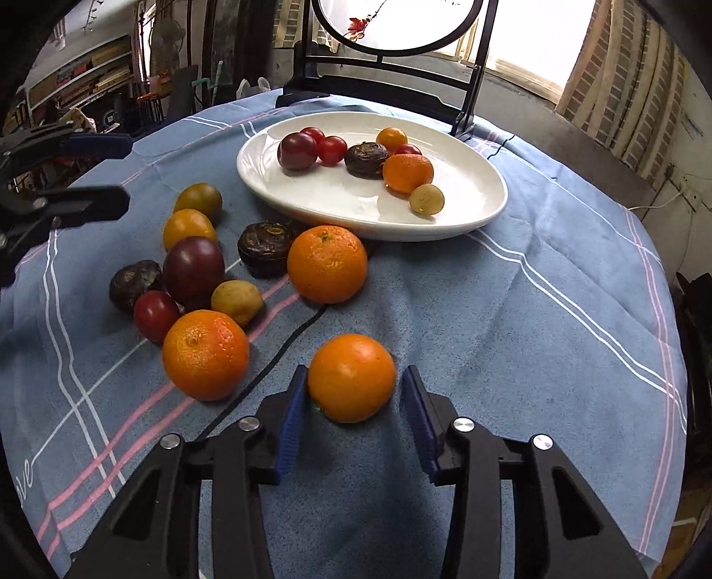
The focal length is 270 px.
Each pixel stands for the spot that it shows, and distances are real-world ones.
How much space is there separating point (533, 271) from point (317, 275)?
0.599 ft

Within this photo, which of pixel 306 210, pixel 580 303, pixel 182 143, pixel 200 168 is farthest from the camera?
pixel 182 143

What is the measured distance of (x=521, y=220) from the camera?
0.803ft

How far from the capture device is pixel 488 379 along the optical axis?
0.455 ft

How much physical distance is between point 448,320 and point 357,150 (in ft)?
0.583

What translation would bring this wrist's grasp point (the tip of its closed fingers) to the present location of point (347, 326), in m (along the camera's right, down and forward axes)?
(-0.007, -0.024, 0.021)

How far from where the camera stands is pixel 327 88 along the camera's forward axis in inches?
16.37

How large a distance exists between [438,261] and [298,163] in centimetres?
15.1

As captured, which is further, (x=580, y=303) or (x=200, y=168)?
(x=200, y=168)

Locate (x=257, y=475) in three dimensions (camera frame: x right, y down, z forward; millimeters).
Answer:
(-28, 48, 62)

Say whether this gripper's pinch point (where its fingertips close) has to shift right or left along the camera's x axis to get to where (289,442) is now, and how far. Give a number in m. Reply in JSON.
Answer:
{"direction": "left", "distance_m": 0.023}

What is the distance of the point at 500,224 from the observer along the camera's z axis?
232 mm

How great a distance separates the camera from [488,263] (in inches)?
7.64

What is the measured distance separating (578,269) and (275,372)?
293 millimetres

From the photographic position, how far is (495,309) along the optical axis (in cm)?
16.7

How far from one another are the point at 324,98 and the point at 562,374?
1.992ft

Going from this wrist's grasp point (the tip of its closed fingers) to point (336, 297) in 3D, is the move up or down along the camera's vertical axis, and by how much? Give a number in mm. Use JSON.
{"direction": "up", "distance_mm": 40}

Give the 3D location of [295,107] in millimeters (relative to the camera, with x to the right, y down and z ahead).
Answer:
(-112, -355, 396)

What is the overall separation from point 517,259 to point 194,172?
0.337m

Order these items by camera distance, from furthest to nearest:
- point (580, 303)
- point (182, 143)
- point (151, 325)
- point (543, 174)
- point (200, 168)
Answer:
point (543, 174), point (182, 143), point (200, 168), point (580, 303), point (151, 325)

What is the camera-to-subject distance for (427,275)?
179 mm

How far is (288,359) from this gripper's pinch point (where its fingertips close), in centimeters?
3.8

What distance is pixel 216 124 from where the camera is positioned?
0.342 meters

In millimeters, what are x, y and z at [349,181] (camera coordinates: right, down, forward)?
(-8, -113, 235)

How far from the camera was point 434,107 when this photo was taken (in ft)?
1.159

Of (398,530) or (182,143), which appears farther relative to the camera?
(182,143)

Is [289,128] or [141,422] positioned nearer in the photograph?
[141,422]
